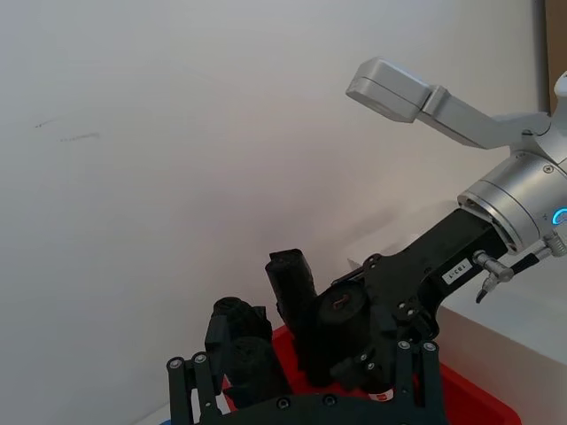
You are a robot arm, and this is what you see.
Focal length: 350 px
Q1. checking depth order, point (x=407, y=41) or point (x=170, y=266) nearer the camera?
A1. Point (x=170, y=266)

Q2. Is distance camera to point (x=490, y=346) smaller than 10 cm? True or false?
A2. False

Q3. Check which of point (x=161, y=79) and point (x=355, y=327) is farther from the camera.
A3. Point (x=161, y=79)

